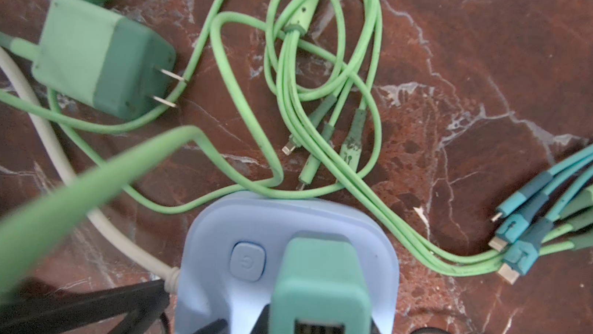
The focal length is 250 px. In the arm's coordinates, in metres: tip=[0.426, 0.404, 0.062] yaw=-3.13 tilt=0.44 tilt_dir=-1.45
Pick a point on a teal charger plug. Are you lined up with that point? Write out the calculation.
Teal charger plug: at (321, 304)
Spot straight below the gripper: (308, 315)
Gap right in the image ≈ 0.005 m
Gap up in the image ≈ 0.020 m
Image right, in the arm's axes = (cos(yaw), sin(yaw)) = (cos(-3.13), sin(-3.13)) = (-1.000, -0.012)
Image up, in the arm's axes = (-sin(yaw), cos(yaw)) = (0.012, -1.000)
Move = gap right × image right + gap up × image up = 0.005 × (-1.000, -0.012) + 0.020 × (0.012, -1.000) = (-0.005, -0.020) m
New position = tip + move = (0.426, 0.404) + (-0.005, -0.020) = (0.421, 0.384) m
Distance to move = √((-0.005)² + (-0.020)²) = 0.021 m
Lined up (within 0.02 m)? 0.021 ≥ 0.02, so no
